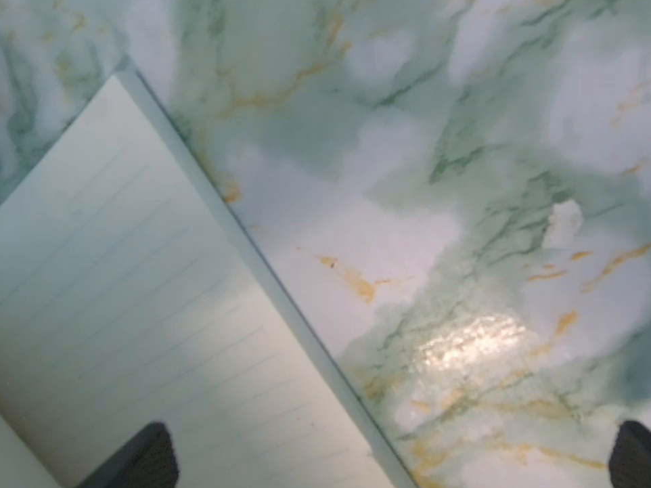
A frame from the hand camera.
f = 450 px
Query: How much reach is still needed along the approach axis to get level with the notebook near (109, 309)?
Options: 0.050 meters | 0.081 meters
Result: 0.050 meters
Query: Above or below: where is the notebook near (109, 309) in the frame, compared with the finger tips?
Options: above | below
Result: above
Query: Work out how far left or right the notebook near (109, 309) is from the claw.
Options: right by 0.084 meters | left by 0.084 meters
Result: left by 0.084 meters
